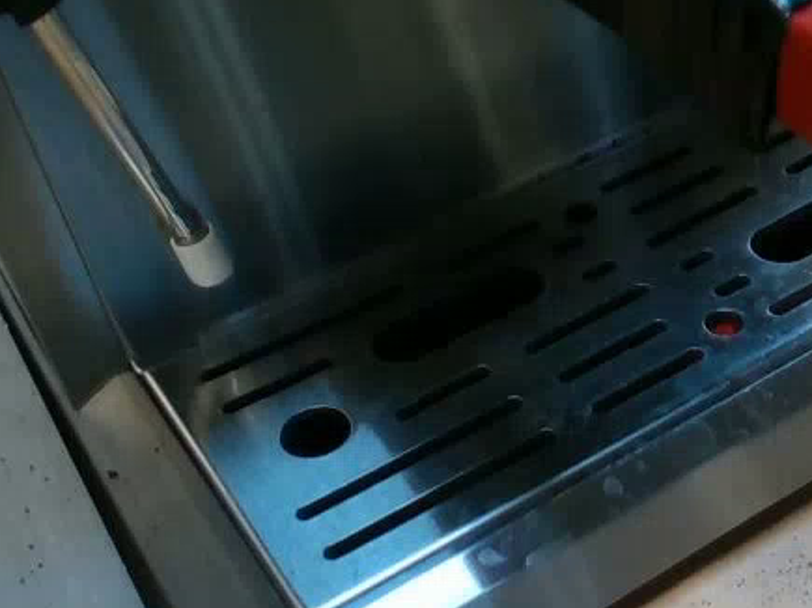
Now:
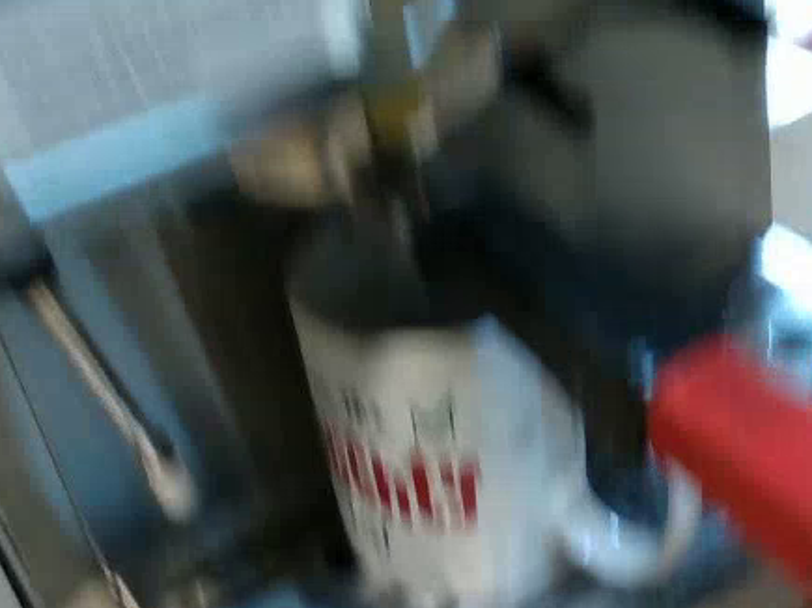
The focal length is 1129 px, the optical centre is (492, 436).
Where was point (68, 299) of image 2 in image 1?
[70, 23]
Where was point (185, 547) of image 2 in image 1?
[220, 336]
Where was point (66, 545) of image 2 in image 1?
[88, 328]
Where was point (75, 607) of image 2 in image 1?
[101, 397]
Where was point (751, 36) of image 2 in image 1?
out of view
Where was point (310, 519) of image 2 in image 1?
[356, 307]
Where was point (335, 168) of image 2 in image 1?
out of view
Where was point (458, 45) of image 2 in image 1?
out of view
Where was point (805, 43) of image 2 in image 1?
out of view
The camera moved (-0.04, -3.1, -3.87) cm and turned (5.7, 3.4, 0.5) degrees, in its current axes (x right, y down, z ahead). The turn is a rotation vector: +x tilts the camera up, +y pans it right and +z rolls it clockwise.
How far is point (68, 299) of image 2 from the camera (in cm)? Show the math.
Same point in image 1: (70, 23)
Lens distortion: small
With the camera's turn undone = (70, 23) rotated by (-5.7, -3.4, -0.5) degrees = (3, 142)
Parallax in y = 142 − 299 = -157 px
Pixels from centre = 142 − 436 = -294 px
Depth = (focal length × move down − pixels from centre × move ahead) ÷ parallax = (1129 × (-3.1) − (-294) × (-3.87)) ÷ (-157) = (-3499.9 − 1137.78) ÷ (-157) = -4637.68 ÷ (-157) = 29.5 cm
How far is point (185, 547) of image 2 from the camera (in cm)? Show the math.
Same point in image 1: (220, 336)
Lens distortion: small
With the camera's turn undone = (220, 336) rotated by (-5.7, -3.4, -0.5) degrees = (149, 451)
Parallax in y = 451 − 547 = -96 px
Pixels from centre = 451 − 436 = 15 px
Depth = (focal length × move down − pixels from centre × move ahead) ÷ parallax = (1129 × (-3.1) − 15 × (-3.87)) ÷ (-96) = (-3499.9 − (-58.05)) ÷ (-96) = -3441.85 ÷ (-96) = 35.9 cm
